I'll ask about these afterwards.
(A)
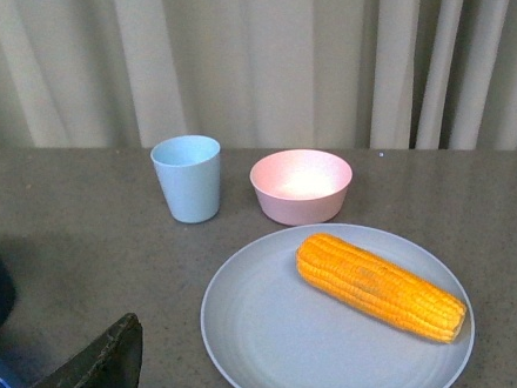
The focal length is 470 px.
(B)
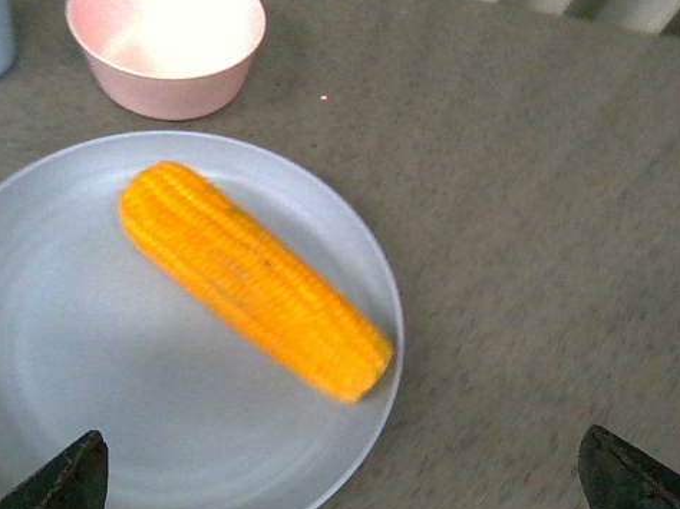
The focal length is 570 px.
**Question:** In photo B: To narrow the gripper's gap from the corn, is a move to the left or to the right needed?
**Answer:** Left.

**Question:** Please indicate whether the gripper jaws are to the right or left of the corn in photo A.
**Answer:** Left.

